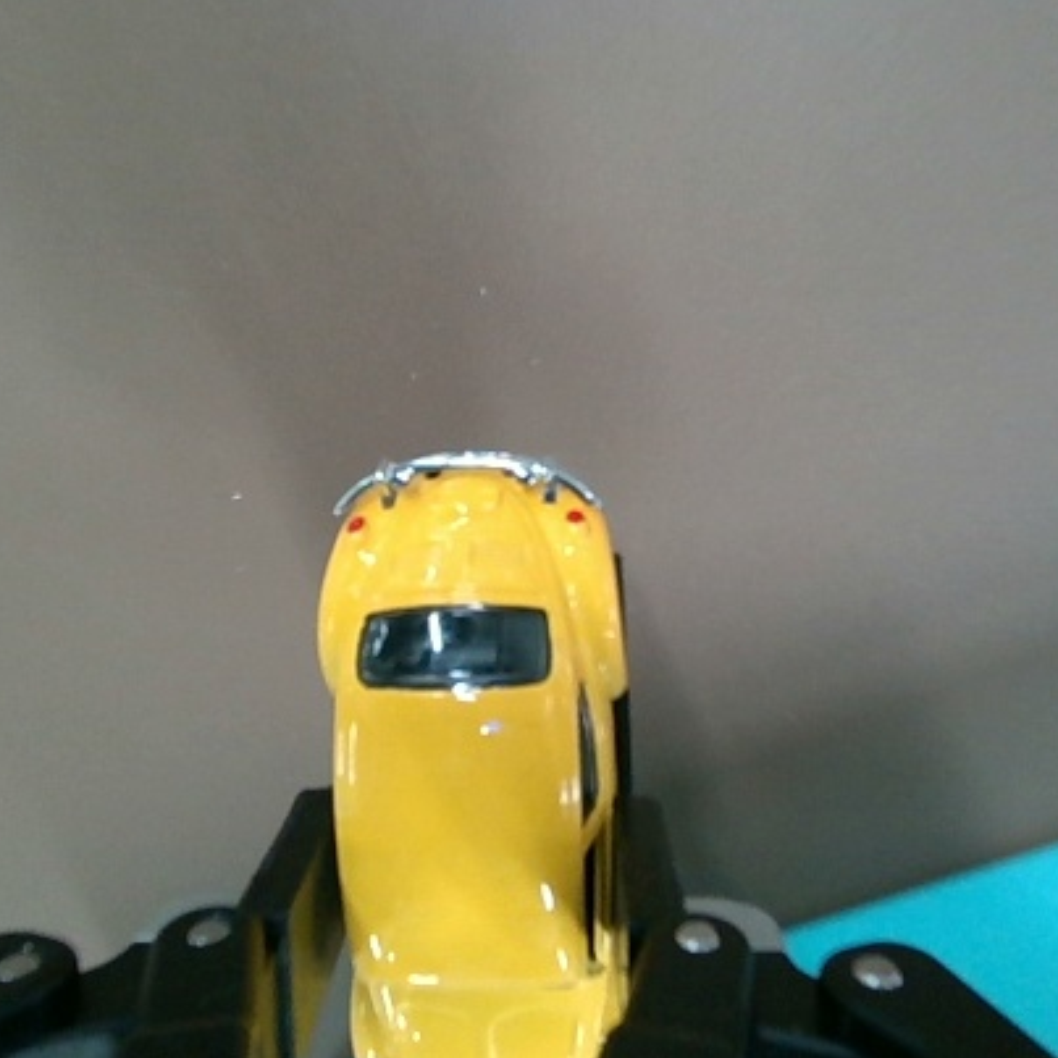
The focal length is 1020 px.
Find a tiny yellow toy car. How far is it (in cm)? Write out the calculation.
Pixel: (473, 657)
Opposite edges: (334, 779), (623, 779)
Size in pixels = 623 - 334 = 289 px
Physical size ~ 4.2 cm
Depth = focal length * physical size / size in pixels = 1020 * 4.2 / 289 = 14.8 cm
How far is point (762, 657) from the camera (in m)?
0.25
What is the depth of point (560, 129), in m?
0.23
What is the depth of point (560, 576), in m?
0.15
